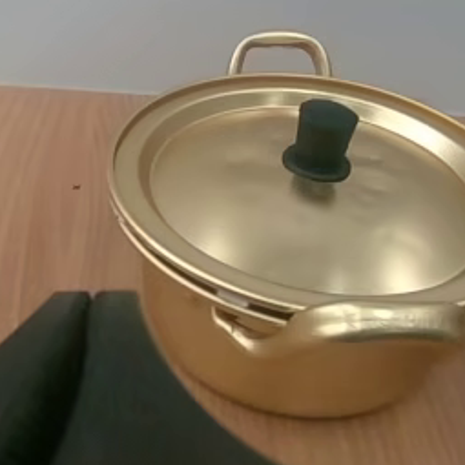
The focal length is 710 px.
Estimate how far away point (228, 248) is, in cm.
25.4
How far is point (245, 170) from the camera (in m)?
0.288
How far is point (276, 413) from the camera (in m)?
0.279
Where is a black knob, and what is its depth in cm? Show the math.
Location: (321, 141)
Edge pixels: (313, 181), (327, 99)
Size in pixels = sqrt((327 - 313)^2 + (181 - 99)^2) = 83 px
Physical size ≈ 3.4 cm
Depth = focal length * physical size / size in pixels = 710 * 3.4 / 83 = 29.1 cm
